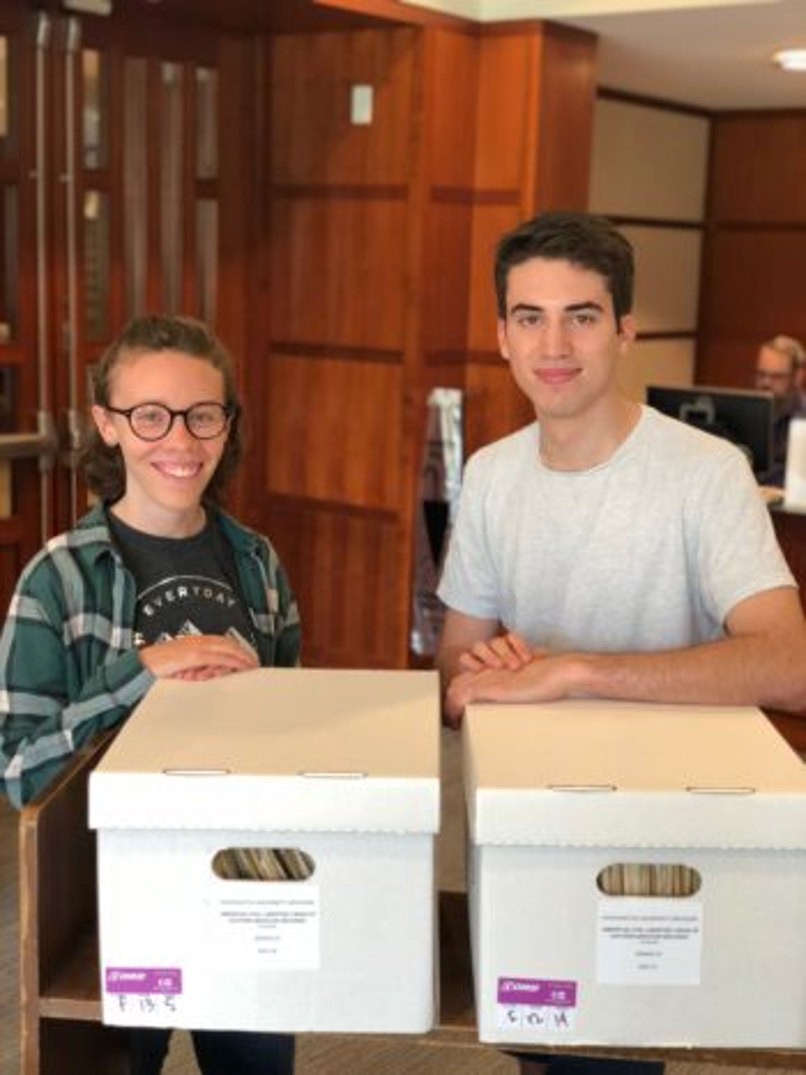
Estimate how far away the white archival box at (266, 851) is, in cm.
113.8
